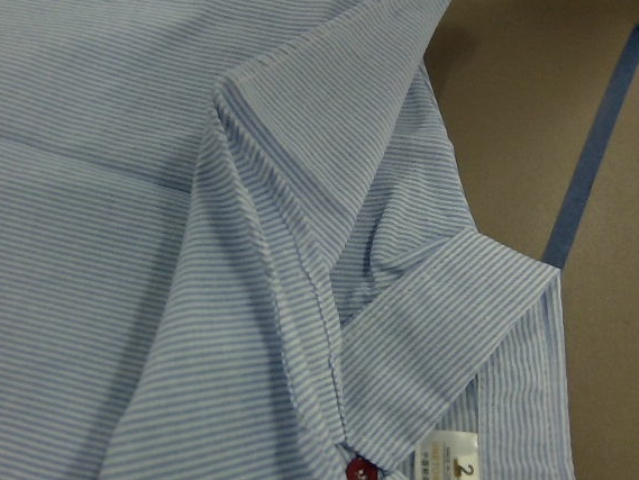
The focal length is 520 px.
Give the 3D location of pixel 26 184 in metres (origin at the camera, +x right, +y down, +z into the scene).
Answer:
(-0.129, -0.024, 0.226)

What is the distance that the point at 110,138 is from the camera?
0.238 metres

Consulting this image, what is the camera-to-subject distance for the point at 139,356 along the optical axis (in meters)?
0.202

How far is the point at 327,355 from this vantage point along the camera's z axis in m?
0.194

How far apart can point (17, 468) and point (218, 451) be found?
7.5cm

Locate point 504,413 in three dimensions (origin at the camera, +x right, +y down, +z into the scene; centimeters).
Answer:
(7.4, 6.9, 20.7)

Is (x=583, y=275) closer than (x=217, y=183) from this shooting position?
No

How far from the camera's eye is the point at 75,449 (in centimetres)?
18.7

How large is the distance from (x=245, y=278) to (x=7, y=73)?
16.3cm

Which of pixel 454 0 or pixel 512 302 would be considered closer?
pixel 512 302

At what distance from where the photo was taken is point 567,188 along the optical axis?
0.245m

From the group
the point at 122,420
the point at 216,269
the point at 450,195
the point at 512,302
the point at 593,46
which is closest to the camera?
the point at 122,420

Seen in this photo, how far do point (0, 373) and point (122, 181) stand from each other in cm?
9.0

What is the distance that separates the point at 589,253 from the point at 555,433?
8.1cm

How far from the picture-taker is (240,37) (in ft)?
0.858

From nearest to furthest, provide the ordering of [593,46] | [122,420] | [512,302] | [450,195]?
[122,420], [512,302], [450,195], [593,46]

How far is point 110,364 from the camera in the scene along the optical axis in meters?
0.200

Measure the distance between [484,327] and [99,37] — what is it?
0.227 metres

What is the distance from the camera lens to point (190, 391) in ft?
0.575

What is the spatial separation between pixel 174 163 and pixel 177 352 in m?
0.095

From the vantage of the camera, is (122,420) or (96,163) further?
(96,163)

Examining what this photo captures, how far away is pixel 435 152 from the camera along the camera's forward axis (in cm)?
24.6

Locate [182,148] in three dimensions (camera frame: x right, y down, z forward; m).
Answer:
(-0.063, -0.042, 0.238)
